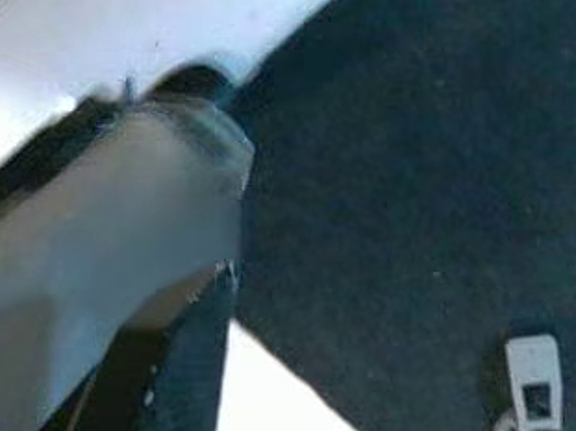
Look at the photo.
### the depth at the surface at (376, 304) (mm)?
651

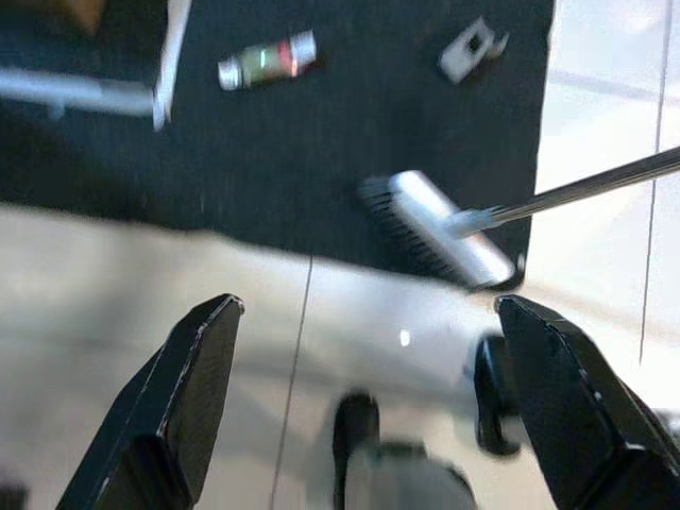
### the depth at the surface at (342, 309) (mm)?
704

